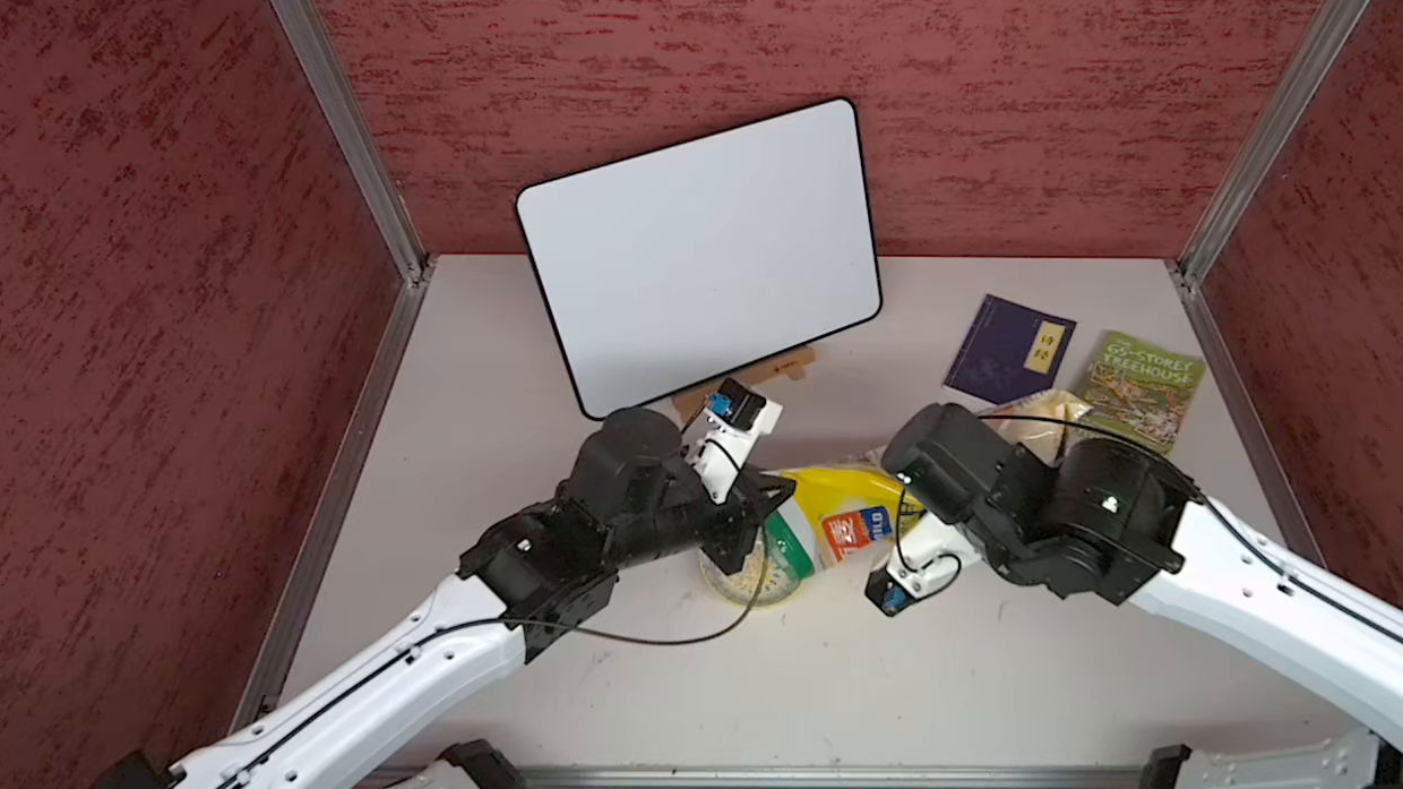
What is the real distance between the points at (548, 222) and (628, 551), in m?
0.415
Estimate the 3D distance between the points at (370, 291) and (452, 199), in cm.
17.3
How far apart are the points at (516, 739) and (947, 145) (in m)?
0.877
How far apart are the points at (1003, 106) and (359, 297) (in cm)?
90.4
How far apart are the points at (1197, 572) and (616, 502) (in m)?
0.353
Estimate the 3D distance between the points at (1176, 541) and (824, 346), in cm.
66.4
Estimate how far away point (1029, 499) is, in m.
0.505
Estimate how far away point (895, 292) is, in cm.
119.5
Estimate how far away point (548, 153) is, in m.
1.126
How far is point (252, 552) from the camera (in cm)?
89.1
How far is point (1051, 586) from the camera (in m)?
0.489
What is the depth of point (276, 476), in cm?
93.5
